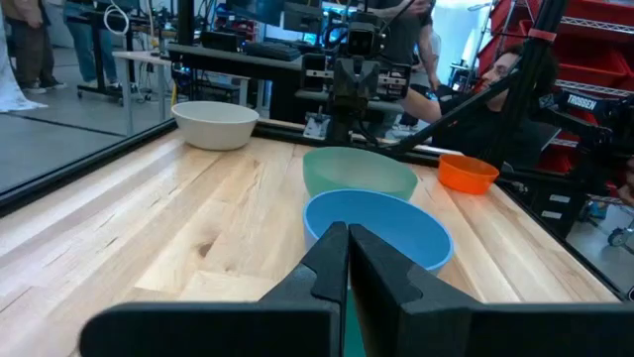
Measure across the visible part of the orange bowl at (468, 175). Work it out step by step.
Physical size ≈ 10.4 cm
Opposite edges: (439, 168), (493, 180)
Size in the image = sqrt((493 - 439)^2 + (180 - 168)^2) = 55 px
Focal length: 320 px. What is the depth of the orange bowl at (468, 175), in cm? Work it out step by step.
Depth = focal length * physical size / size in the image = 320 * 10.4 / 55 = 60.5 cm
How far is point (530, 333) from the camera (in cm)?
3.5
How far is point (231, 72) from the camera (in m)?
1.040
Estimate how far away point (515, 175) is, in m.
0.745
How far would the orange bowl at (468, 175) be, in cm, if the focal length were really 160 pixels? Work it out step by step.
Depth = focal length * physical size / size in the image = 160 * 10.4 / 55 = 30.3 cm
